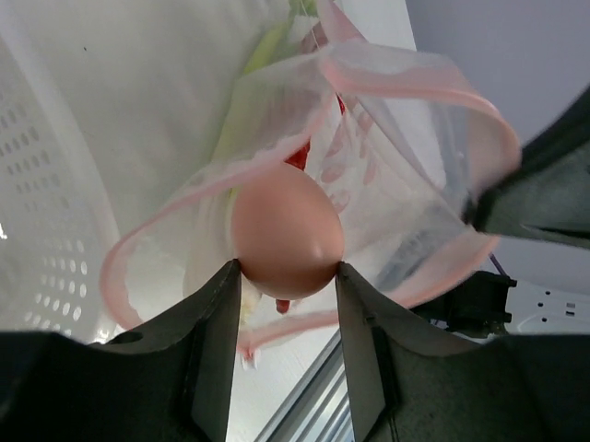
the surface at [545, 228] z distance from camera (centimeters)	10.7
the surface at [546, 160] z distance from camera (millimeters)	106
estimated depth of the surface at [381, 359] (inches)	3.2
